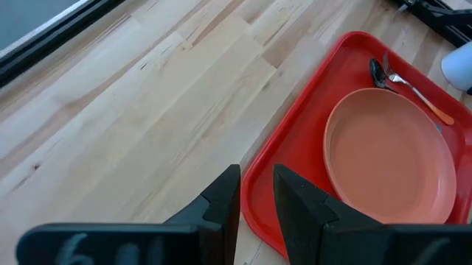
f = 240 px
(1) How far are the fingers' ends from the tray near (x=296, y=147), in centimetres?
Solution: My estimate: 29.9 centimetres.
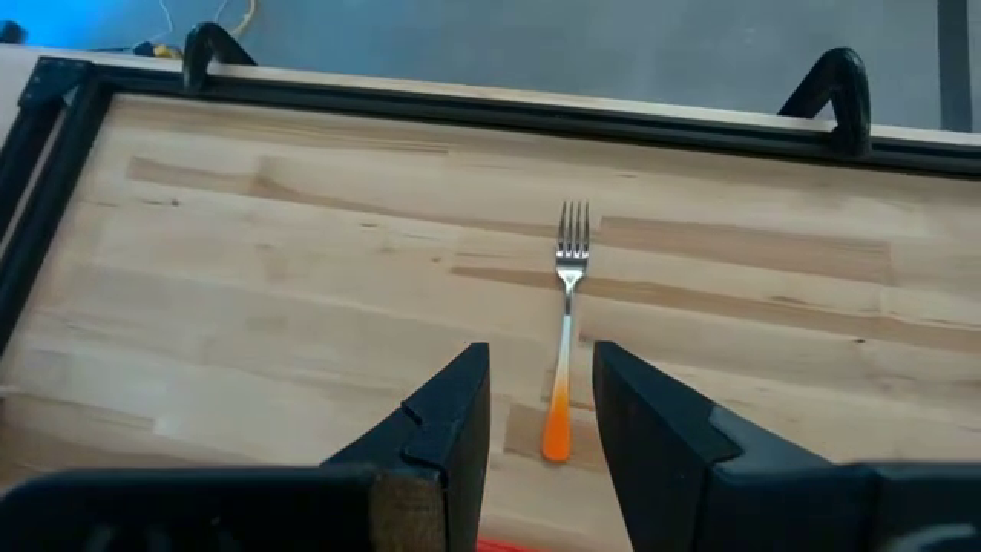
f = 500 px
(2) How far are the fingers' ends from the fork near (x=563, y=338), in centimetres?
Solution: My estimate: 29.7 centimetres.
